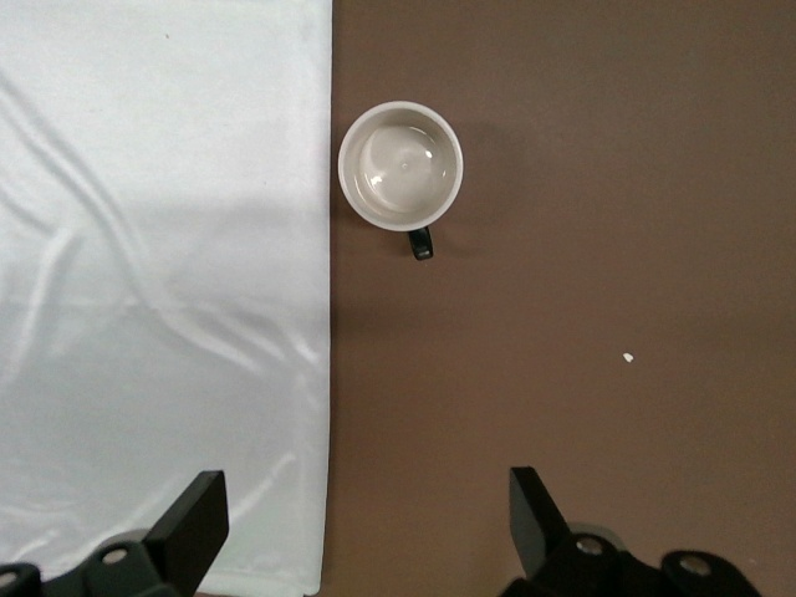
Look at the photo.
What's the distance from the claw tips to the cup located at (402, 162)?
332 mm
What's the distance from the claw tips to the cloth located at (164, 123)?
412 mm
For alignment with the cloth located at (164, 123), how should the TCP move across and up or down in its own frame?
left 204 mm, then up 189 mm
